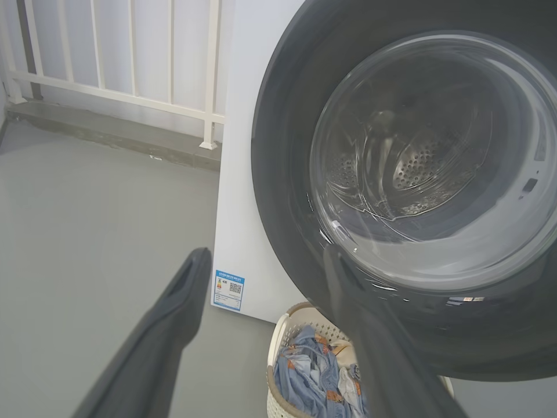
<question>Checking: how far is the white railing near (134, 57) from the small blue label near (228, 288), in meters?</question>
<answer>Roughly 1.074 m.</answer>
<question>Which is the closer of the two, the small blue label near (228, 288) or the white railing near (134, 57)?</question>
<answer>The small blue label is the nearer one.</answer>
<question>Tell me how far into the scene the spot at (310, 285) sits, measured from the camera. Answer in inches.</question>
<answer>21.4 in.</answer>
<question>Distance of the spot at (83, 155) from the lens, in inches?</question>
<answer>49.6 in, roughly.</answer>
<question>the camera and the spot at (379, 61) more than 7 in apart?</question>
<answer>yep</answer>
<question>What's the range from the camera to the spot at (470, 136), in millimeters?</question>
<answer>432 mm from the camera.</answer>
